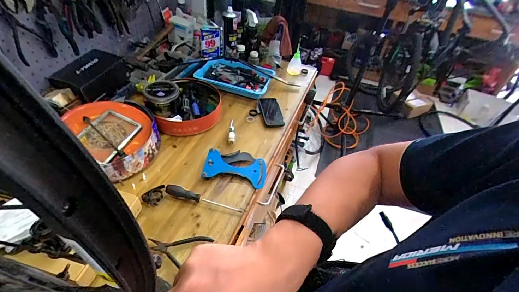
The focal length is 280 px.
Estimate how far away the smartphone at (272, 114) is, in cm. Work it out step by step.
Edges: (265, 98), (276, 127)
Physical size parallel to the image plane ~ 12.9 cm
Apparent size = sqrt((276 - 265)**2 + (127 - 98)**2) = 31 px
Distance = focal length * physical size / apparent size = 280 * 12.9 / 31 = 116.5 cm
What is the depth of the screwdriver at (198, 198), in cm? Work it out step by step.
Edges: (165, 190), (242, 209)
Physical size parallel to the image plane ~ 22.2 cm
Apparent size = sqrt((242 - 165)**2 + (209 - 190)**2) = 79 px
Distance = focal length * physical size / apparent size = 280 * 22.2 / 79 = 78.7 cm
